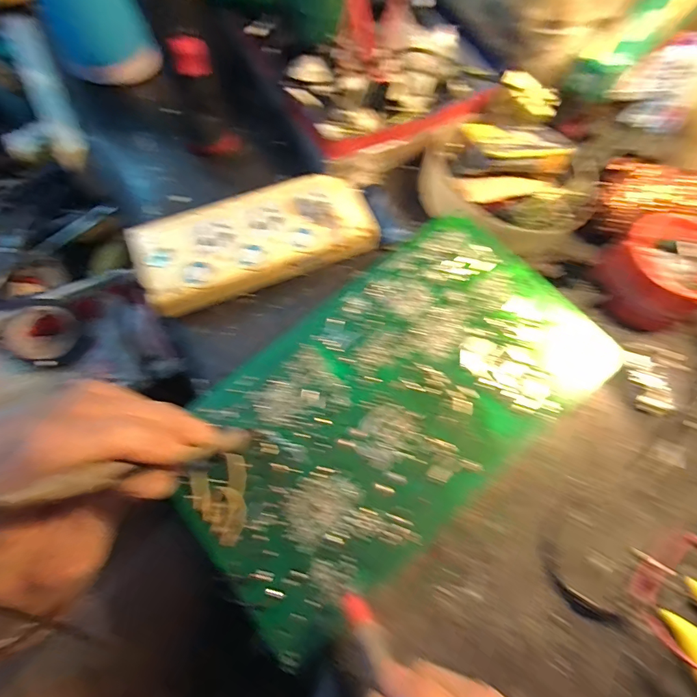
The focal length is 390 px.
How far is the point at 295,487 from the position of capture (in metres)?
0.240

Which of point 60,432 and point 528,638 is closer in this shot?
point 60,432

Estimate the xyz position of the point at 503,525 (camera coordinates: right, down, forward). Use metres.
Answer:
(0.105, 0.119, 0.267)

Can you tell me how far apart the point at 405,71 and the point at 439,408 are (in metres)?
0.296

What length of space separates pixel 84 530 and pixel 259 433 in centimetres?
10.0

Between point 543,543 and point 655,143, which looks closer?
point 543,543

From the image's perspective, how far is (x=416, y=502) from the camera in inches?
9.26

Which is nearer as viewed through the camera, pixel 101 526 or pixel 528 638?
pixel 101 526

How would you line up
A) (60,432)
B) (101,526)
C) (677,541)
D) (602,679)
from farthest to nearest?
(677,541)
(602,679)
(101,526)
(60,432)

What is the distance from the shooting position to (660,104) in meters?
0.329

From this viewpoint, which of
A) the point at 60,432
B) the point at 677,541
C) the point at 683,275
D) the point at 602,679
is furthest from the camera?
the point at 683,275

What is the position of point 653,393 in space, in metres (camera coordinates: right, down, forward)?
(0.234, 0.034, 0.303)

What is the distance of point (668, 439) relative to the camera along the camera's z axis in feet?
0.962

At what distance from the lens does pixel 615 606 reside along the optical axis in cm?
24.3

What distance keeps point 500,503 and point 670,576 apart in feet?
0.359

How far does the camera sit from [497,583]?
25.1 cm

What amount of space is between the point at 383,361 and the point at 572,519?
16.8 centimetres

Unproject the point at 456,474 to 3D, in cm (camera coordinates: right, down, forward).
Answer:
(6.5, 7.6, 23.8)

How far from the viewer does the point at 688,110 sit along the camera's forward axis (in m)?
0.320

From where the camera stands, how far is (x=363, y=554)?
0.226 metres

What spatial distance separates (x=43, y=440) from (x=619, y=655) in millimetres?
327

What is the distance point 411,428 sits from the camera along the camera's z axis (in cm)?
24.9

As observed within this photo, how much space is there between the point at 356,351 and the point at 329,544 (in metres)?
0.120
